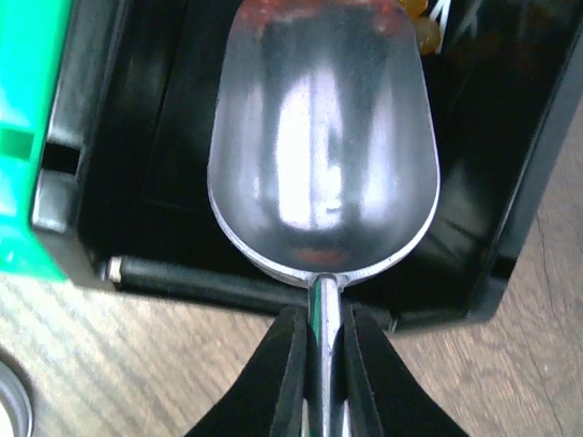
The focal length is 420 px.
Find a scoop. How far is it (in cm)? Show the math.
Pixel: (324, 159)
Opposite edges: (214, 212), (433, 212)
Span in pixels = 433 - 214 = 219 px
Physical span ~ 5.7 cm
Distance from the camera = focal length * physical span / span in pixels = 420 * 5.7 / 219 = 10.9 cm
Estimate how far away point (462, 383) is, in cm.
22.1
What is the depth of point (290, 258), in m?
0.105
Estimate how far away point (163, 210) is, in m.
0.165
